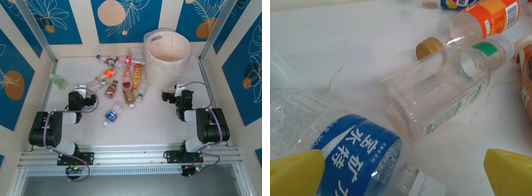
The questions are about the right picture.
vertical offset of the orange bottle near x=483, y=20 from the tool axis in the tool frame?
Answer:
7 centimeters up
vertical offset of the square bottle near x=434, y=102 from the tool axis in the tool frame?
Answer:
1 centimeter up
Do I correct left or right to get aligned with the orange bottle near x=483, y=20?
Answer:
right
How much more must the gripper move forward for its fingers to be level with the orange bottle near x=483, y=20?
Answer:
15 centimeters
Determine if the end effector, advanced 3 centimeters along its pointing direction, would still be short of the square bottle near x=434, y=102. (Y/N)
Answer:
Y
right of the claw: the square bottle near x=434, y=102? (Y/N)
Answer:
Y
